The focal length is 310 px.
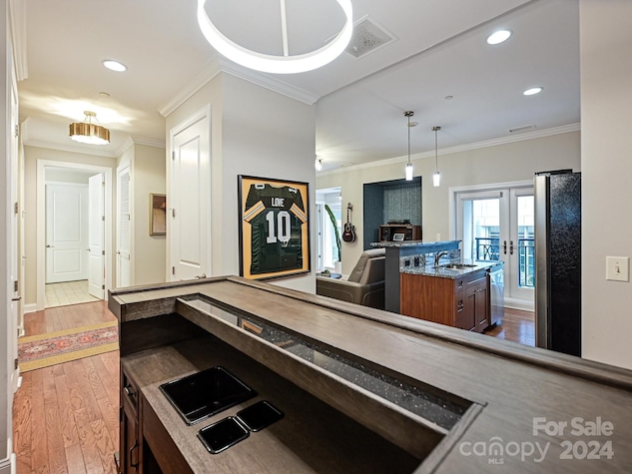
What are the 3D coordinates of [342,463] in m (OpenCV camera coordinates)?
(0.07, 0.62, 0.86)

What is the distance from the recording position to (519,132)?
4702 millimetres

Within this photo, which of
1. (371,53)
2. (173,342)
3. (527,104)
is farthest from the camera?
(527,104)

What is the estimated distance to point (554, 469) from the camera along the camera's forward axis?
440 millimetres

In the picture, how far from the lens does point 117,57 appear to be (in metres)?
2.54

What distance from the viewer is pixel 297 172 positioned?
3157mm

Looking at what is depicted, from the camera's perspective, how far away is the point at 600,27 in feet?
5.25

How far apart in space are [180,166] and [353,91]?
1.98m

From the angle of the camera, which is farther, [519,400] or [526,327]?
[526,327]

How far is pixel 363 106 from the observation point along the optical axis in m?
3.68

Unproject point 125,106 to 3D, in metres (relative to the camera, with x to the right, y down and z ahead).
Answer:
(-2.16, -1.48, 3.55)

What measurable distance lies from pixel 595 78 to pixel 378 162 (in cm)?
513

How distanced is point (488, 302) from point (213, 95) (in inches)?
161

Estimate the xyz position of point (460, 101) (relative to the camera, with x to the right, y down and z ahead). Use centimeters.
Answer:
(163, -153, 353)

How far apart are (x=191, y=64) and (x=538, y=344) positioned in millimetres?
3489

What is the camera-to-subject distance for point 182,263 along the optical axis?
315cm

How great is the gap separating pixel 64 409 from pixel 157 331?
60.7 inches

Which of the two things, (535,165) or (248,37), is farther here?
(535,165)

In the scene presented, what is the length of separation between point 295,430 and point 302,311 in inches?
15.4

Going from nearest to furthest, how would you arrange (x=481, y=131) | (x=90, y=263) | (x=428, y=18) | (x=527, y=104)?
(x=428, y=18), (x=527, y=104), (x=481, y=131), (x=90, y=263)

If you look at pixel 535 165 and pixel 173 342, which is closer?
pixel 173 342

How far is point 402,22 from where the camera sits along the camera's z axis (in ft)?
6.92

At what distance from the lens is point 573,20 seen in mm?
2135
